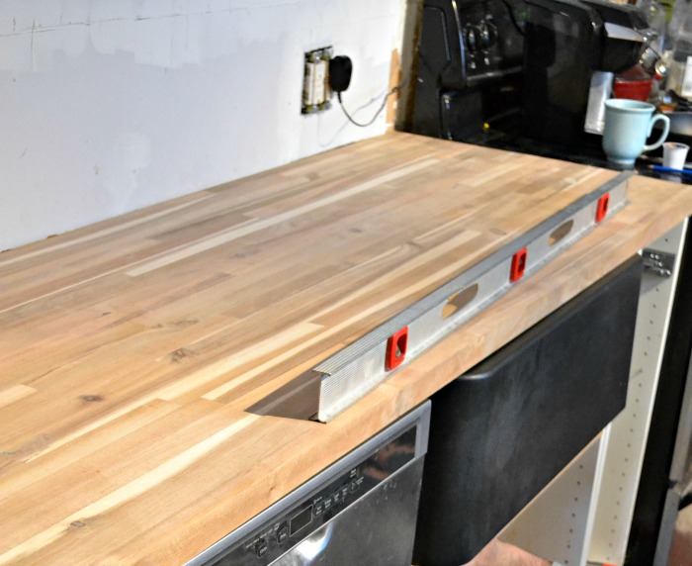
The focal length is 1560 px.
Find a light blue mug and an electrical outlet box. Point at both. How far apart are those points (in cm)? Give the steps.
Light blue mug: at (630, 130), depth ~ 250.3 cm
Electrical outlet box: at (316, 81), depth ~ 237.3 cm
Difference across the image ~ 50.4 cm
Depth difference = 250.3 - 237.3 = 13.0 cm
Total distance = sqrt(difference across the image**2 + depth difference**2) = sqrt(50.4**2 + 13.0**2) = 52.0 cm
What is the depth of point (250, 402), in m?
1.583
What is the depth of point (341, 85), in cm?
242.7
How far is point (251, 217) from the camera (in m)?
2.078
